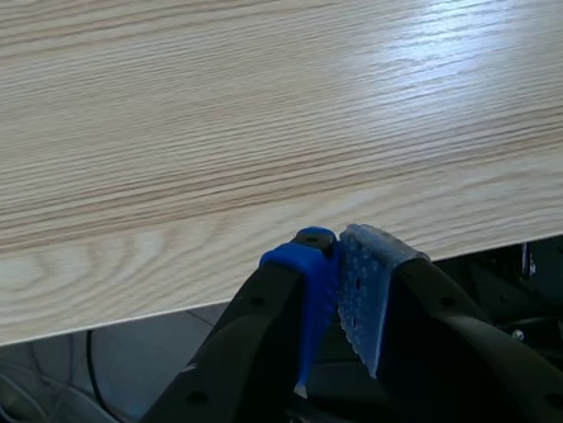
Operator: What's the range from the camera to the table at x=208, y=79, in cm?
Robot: ~21.8 cm
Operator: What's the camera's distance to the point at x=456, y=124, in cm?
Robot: ~21.0 cm
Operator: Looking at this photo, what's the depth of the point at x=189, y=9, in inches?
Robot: ~8.8 in
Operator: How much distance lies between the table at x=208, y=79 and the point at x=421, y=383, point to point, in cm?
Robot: ~16.6 cm
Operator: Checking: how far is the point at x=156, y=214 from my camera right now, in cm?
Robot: ~20.8 cm
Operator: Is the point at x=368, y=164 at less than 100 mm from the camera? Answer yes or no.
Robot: No
